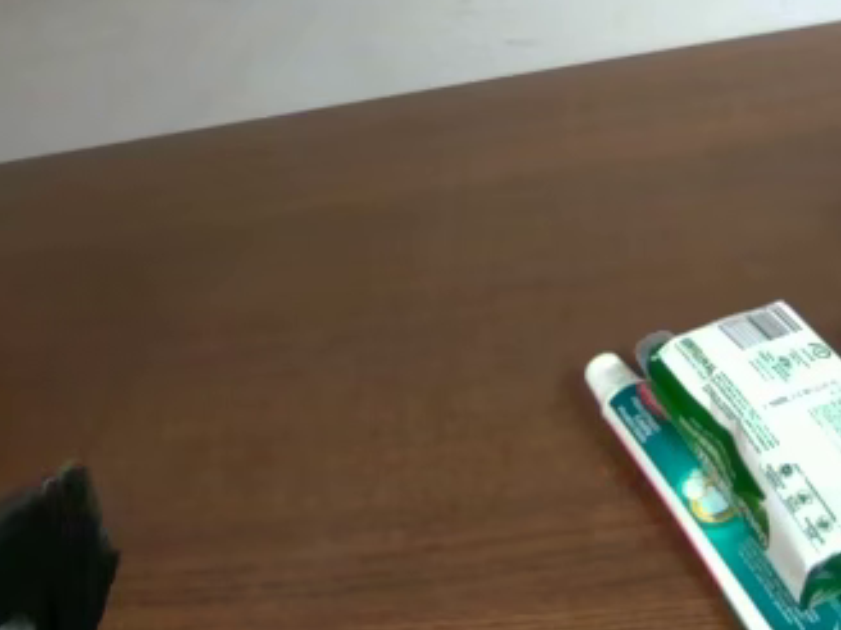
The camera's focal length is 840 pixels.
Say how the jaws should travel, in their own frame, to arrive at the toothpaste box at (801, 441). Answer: Right: 3.3 in; down: 3.7 in; forward: 4.6 in.
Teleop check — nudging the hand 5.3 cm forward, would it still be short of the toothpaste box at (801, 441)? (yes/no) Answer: Yes.
